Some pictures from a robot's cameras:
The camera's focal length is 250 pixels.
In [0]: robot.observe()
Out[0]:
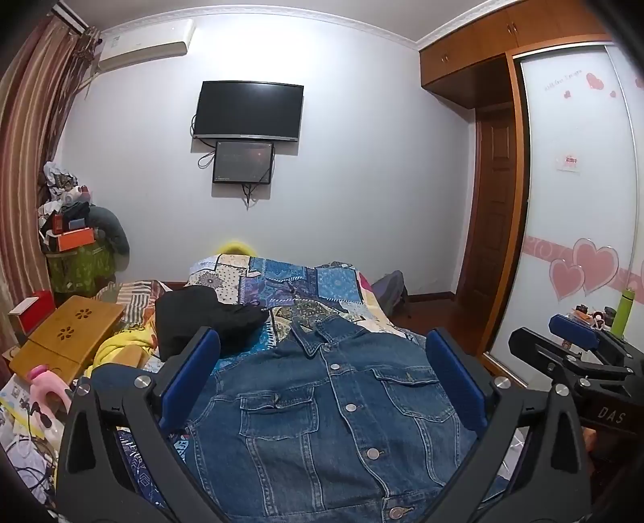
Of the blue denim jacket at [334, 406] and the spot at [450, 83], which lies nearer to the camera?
In the comparison between the blue denim jacket at [334, 406] and the spot at [450, 83], the closer to the camera is the blue denim jacket at [334, 406].
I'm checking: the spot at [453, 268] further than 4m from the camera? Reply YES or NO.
NO.
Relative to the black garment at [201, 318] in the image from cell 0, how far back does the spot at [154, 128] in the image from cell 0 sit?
Along the optical axis, the spot at [154, 128] in the image from cell 0 lies beyond the black garment at [201, 318] in the image from cell 0 by 0.68m.
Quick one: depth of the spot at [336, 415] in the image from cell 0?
From where the picture was taken, the spot at [336, 415] in the image from cell 0 is about 0.31m away.
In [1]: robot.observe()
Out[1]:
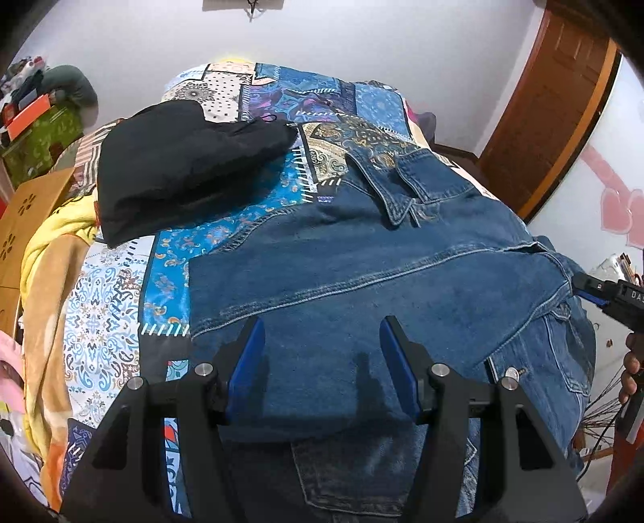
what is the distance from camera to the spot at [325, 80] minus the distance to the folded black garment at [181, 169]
The distance from the camera to the spot at [325, 80] exceeds that to the folded black garment at [181, 169] by 0.33m.
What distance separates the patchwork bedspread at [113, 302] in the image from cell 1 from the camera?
The patchwork bedspread at [113, 302] in the image from cell 1 has a depth from the camera of 0.20m.
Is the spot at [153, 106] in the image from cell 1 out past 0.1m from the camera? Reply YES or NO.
YES.
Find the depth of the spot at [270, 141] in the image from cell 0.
The distance from the camera to the spot at [270, 141] in the image from cell 0 comes out to 1.48m.
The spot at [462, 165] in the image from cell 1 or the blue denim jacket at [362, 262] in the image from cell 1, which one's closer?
Of the two, the blue denim jacket at [362, 262] in the image from cell 1 and the spot at [462, 165] in the image from cell 1, the one nearest the camera is the blue denim jacket at [362, 262] in the image from cell 1.
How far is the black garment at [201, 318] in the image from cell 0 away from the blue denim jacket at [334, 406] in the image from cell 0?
distance from the black garment at [201, 318] in the image from cell 0 to the blue denim jacket at [334, 406] in the image from cell 0 is roughly 0.40m
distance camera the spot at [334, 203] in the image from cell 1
The camera is separated from the spot at [334, 203] in the image from cell 1 by 0.25m.
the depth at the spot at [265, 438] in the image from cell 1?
The z-distance from the camera to the spot at [265, 438] in the image from cell 1 is 0.12m.
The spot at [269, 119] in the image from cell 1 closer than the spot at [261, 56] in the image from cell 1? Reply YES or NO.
YES.
